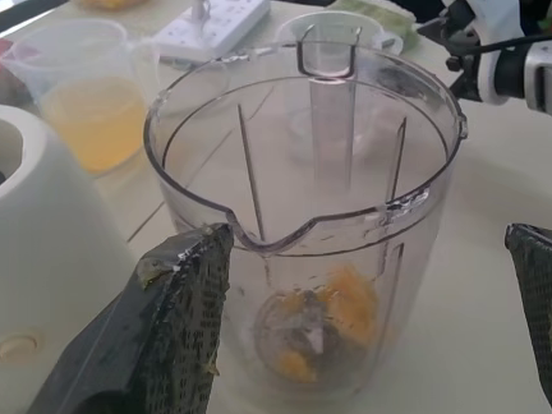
d_depth(the point at (224, 37), the point at (45, 141)): 35.3 centimeters.
the point at (129, 201) depth: 43.8 centimeters.
which farther the point at (260, 73) vs the point at (95, 9): The point at (95, 9).
measured distance the point at (129, 201) to the point at (224, 37): 26.6 centimeters.
the point at (339, 72) to the point at (260, 73) straight line: 3.9 centimeters.
the point at (22, 113) distance from viewpoint: 27.1 centimeters.
viewer distance to the point at (339, 72): 25.0 centimeters.
